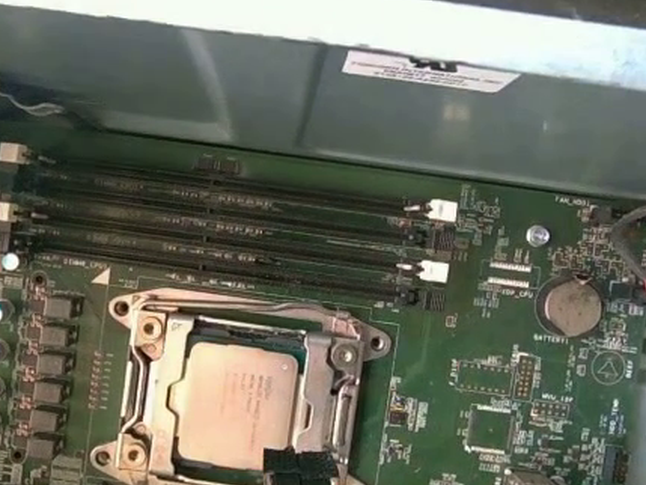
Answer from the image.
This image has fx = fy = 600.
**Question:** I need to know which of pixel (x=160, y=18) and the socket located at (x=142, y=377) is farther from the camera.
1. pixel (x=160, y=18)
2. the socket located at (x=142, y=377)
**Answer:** 2

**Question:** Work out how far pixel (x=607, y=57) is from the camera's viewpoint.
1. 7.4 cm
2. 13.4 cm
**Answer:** 1

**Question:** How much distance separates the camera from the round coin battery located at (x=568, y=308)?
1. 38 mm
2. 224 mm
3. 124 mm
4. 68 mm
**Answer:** 2

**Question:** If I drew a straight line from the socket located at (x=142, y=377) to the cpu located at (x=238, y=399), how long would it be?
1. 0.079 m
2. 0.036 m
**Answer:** 2

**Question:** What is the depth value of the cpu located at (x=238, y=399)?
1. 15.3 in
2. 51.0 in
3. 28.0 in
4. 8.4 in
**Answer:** 4

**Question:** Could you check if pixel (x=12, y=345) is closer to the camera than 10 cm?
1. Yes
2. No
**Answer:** 2

